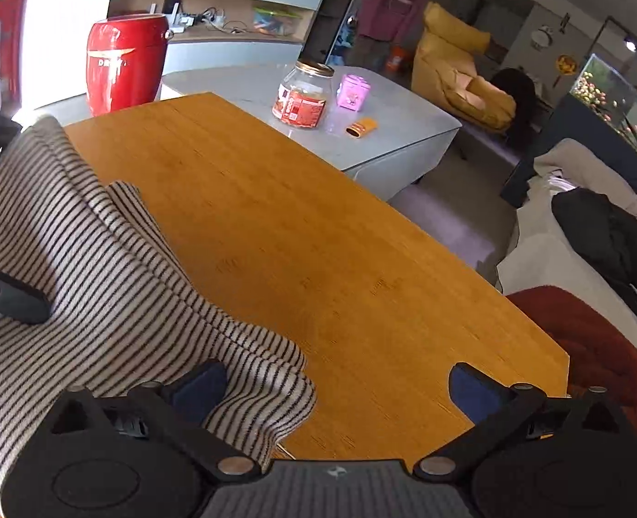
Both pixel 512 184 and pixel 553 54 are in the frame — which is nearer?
pixel 512 184

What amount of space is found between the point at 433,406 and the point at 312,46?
3.168 metres

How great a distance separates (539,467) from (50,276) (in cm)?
18.5

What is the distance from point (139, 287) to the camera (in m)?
0.137

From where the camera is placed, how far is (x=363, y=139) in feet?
2.605

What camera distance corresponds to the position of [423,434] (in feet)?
0.623

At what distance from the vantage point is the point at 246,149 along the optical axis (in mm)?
360

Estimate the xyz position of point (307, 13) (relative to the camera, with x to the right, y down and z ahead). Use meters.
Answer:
(-0.124, -2.032, 2.294)

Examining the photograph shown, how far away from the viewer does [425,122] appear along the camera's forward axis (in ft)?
3.678

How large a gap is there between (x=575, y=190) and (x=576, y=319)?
2.563 feet

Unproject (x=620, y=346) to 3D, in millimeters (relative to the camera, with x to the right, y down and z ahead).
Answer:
(439, 118, 340)

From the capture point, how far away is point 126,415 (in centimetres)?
7.0

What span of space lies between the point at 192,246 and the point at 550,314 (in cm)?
54.1

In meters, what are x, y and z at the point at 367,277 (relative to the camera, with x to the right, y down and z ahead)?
(0.039, 0.015, 0.275)

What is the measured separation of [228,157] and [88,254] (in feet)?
0.759

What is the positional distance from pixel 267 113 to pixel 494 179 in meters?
2.090

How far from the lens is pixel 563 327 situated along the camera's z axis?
0.426m

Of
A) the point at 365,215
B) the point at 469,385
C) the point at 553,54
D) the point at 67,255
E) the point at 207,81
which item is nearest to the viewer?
the point at 469,385

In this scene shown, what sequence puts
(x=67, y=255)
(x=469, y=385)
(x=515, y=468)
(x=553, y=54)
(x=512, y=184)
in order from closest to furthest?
(x=515, y=468)
(x=469, y=385)
(x=67, y=255)
(x=512, y=184)
(x=553, y=54)

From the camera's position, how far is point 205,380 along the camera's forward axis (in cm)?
10.8

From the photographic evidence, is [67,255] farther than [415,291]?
No

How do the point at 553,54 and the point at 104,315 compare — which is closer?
the point at 104,315

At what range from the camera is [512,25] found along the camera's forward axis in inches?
160.57
